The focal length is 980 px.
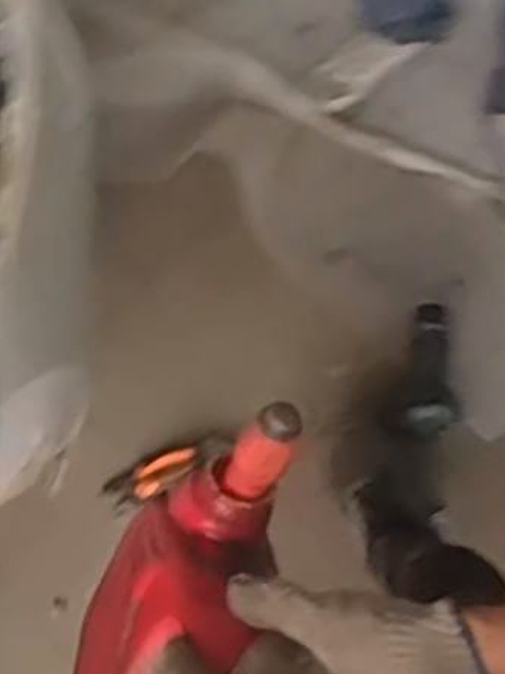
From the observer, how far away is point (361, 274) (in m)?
1.596

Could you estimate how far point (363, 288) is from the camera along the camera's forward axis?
1.590 m

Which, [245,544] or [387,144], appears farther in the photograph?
[387,144]

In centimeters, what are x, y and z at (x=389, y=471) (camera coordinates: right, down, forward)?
(19.0, 19.0, 141.3)

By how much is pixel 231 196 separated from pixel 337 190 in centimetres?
17.6

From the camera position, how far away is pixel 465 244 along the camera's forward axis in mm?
1623

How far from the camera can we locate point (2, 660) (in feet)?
4.357

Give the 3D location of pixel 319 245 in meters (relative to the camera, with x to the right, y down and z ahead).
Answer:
(0.102, -0.142, 1.589)

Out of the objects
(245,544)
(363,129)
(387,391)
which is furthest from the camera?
(363,129)

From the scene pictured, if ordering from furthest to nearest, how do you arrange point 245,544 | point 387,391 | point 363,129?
point 363,129
point 387,391
point 245,544

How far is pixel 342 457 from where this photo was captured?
1.376 m

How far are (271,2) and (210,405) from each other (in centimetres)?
71.7

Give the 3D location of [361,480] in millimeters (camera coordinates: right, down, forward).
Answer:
(148, 198, 1374)

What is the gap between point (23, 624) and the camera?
4.420 feet

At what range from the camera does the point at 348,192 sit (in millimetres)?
1610

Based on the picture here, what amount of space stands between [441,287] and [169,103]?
0.532 metres

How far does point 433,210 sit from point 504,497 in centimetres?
46.1

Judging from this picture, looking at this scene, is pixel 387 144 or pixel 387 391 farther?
pixel 387 144

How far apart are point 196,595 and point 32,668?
0.861 m

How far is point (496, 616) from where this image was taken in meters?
0.518

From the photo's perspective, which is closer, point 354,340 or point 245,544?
point 245,544

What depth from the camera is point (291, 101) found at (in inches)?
64.28

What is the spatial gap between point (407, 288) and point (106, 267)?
19.18 inches
